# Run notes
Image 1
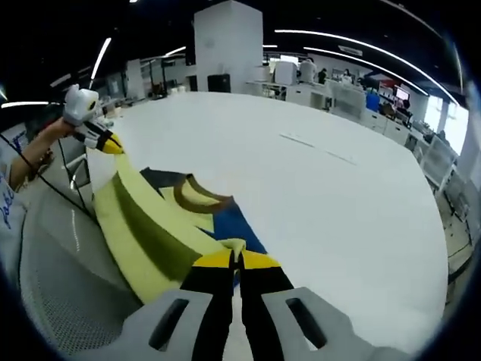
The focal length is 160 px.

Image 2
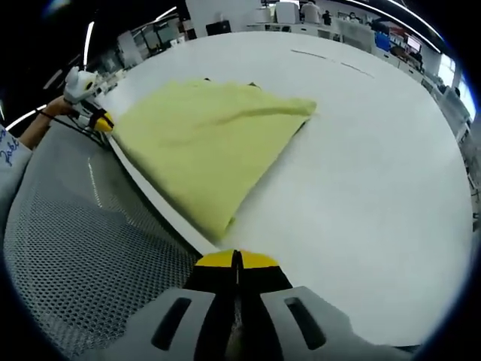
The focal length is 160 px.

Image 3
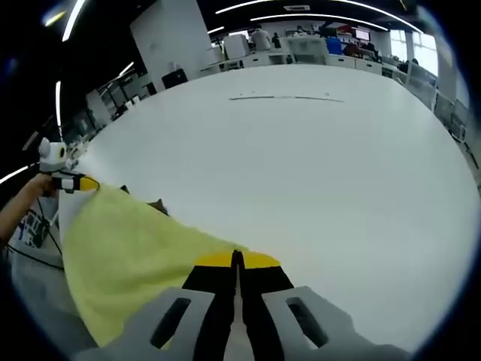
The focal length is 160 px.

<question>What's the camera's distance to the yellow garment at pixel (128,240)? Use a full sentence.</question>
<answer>The yellow garment at pixel (128,240) lies at roughly 16 centimeters from the camera.</answer>
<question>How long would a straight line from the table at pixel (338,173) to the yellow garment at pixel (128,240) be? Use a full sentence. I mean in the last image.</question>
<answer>A straight line from the table at pixel (338,173) to the yellow garment at pixel (128,240) would be 27 centimeters long.</answer>
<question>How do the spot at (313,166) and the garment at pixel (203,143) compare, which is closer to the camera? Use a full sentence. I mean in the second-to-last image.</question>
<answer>Of the spot at (313,166) and the garment at pixel (203,143), the one in front from the camera's view is the spot at (313,166).</answer>
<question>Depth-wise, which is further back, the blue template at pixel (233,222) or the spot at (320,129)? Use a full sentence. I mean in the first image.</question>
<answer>As for the blue template at pixel (233,222) and the spot at (320,129), the farther away is the spot at (320,129).</answer>
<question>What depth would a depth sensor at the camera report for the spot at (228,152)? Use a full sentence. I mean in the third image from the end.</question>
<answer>The camera depth at the spot at (228,152) is 44 centimeters.</answer>
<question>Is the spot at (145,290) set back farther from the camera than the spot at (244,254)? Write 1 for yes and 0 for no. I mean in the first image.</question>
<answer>1</answer>
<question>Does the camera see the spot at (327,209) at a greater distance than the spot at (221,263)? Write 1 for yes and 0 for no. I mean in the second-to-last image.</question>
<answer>1</answer>
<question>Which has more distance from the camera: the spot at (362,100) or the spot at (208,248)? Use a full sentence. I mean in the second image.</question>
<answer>Between the spot at (208,248) and the spot at (362,100), the more distant from the lens is the spot at (362,100).</answer>
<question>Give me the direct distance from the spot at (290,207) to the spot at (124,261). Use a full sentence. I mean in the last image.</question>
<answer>In the real scene, the spot at (290,207) and the spot at (124,261) are separated by 20 centimeters, point to point.</answer>
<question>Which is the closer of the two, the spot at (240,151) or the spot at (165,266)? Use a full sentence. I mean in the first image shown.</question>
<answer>Between the spot at (240,151) and the spot at (165,266), the one that comes first in depth is the spot at (165,266).</answer>
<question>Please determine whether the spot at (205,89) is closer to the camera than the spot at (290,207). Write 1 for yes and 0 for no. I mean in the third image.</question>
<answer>0</answer>
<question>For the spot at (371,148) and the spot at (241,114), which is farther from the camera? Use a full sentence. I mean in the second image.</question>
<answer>Given the spot at (371,148) and the spot at (241,114), the farther one from the lens is the spot at (241,114).</answer>
